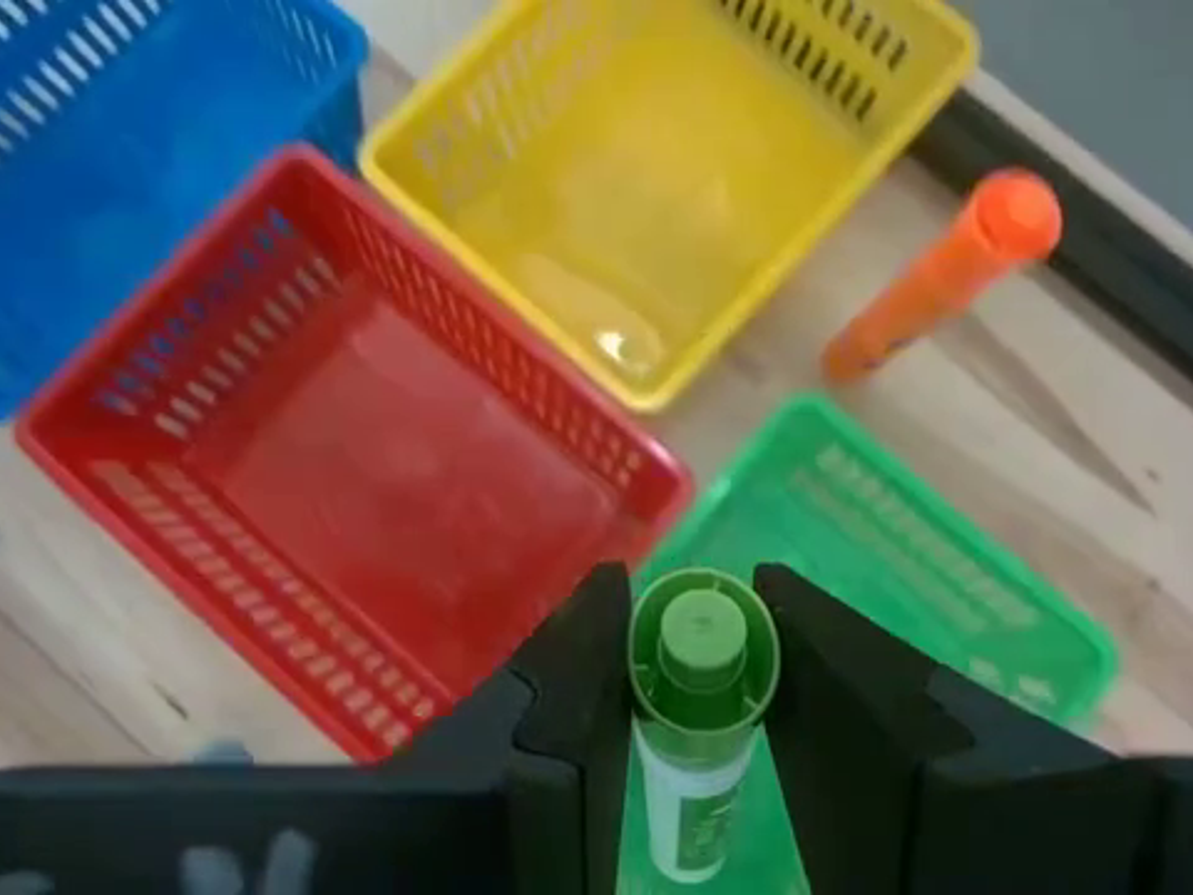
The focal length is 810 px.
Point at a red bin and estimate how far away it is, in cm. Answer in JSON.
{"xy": [321, 433], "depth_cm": 27.1}
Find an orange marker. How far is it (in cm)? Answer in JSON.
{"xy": [1000, 237], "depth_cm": 16.1}
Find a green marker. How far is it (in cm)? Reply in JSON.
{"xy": [702, 637], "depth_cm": 8.5}
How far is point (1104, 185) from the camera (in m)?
0.287
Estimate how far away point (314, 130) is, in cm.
23.6
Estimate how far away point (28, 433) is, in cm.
21.2
